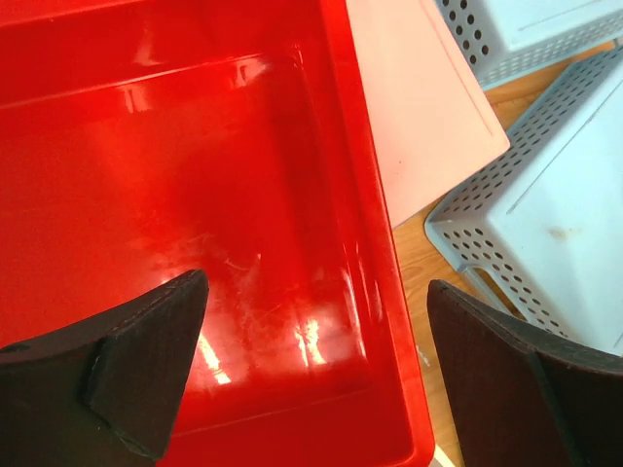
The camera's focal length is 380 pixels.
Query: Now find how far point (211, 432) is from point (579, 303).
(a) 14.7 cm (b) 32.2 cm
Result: b
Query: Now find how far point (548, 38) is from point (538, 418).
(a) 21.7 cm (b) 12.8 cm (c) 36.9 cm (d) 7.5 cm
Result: c
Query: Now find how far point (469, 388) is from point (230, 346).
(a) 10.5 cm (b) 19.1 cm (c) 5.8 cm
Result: b
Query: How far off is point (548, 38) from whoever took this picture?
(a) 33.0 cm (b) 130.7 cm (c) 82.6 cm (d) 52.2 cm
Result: a
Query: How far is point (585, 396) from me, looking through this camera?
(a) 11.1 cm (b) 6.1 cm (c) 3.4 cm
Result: b
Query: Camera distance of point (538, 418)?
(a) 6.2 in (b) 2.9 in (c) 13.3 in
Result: b
